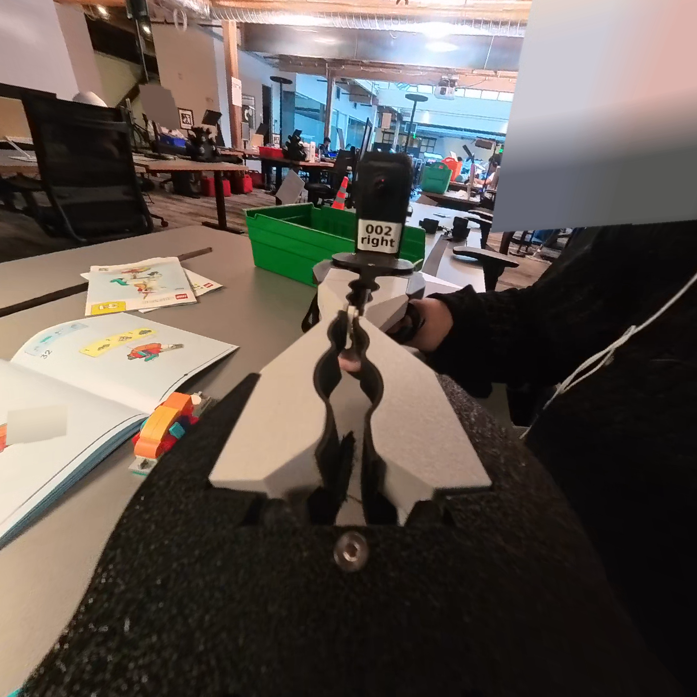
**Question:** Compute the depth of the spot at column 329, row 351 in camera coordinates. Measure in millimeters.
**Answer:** I'd say 106 mm.

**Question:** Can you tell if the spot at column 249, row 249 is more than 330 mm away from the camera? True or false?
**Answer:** True.

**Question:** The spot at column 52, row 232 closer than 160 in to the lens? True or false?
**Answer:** True.

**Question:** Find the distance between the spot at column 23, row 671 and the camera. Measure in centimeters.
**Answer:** Estimated at 13.2 cm.

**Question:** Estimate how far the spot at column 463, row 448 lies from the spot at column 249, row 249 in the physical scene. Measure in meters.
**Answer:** ~0.691 m

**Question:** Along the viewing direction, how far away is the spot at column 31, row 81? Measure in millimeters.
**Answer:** Roughly 4634 mm from the viewpoint.

